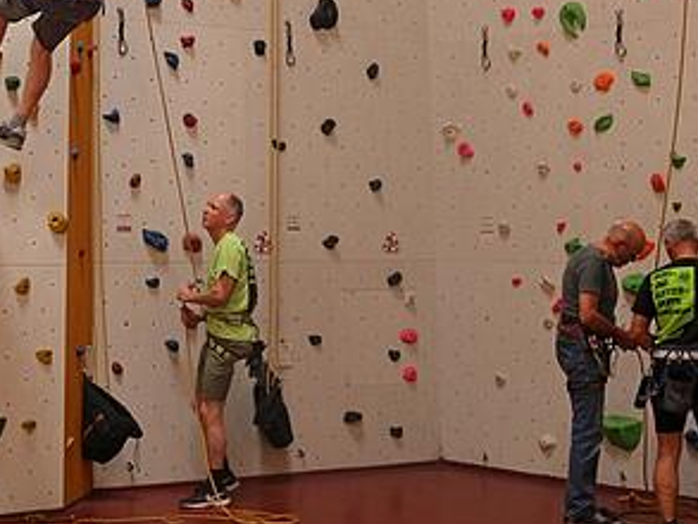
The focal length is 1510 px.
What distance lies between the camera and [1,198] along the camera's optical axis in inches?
282

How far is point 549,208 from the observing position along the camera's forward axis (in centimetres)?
897

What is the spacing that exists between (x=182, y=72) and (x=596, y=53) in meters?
2.35

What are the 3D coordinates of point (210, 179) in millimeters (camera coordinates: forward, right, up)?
(8696, -795, 473)

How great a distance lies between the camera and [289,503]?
26.4ft

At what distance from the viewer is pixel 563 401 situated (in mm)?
8891

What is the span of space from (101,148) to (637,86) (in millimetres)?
2963

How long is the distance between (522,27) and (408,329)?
1963 mm

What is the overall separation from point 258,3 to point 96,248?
6.00 feet

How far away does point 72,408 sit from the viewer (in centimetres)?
768

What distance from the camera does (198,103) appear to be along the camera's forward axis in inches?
340

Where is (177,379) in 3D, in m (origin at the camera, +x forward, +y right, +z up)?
(8.50, -0.96, -0.66)

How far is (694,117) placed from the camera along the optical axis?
826 cm

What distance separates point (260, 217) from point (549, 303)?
174 centimetres

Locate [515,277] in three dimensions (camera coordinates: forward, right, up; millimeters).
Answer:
(9153, 976, -87)

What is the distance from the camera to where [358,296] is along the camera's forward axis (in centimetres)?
929

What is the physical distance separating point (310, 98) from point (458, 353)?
1.81 m

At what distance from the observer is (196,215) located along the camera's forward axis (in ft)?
28.3
